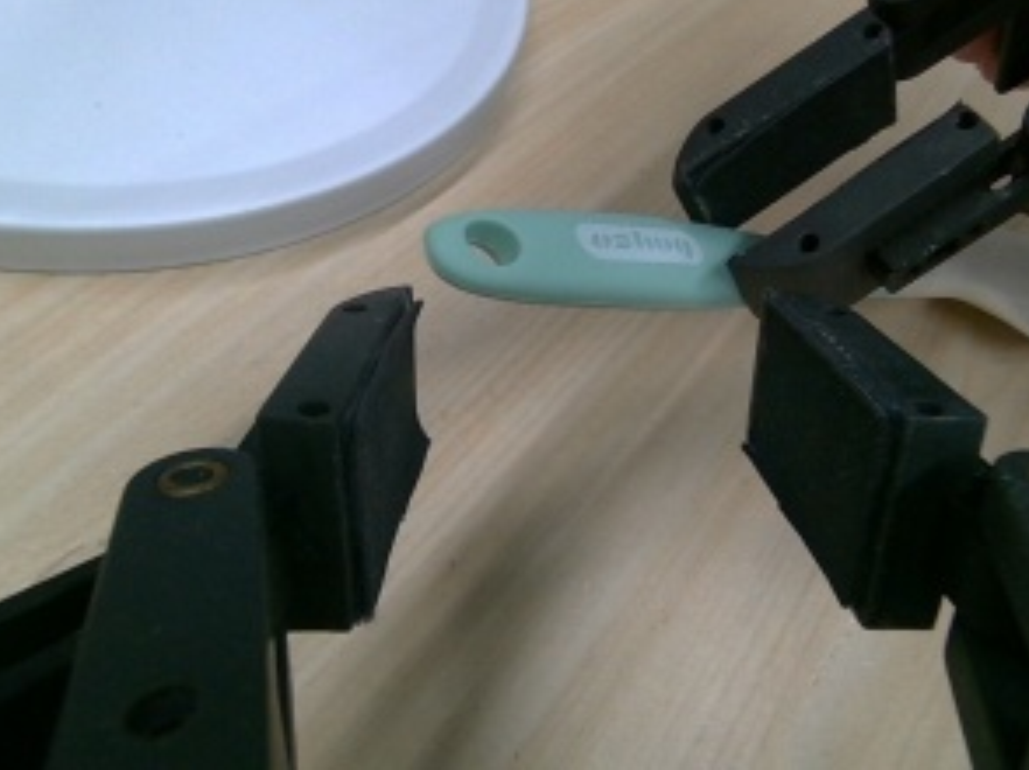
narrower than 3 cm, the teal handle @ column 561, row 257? Yes.
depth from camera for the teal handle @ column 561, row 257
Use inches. I'd say 4.2 in.
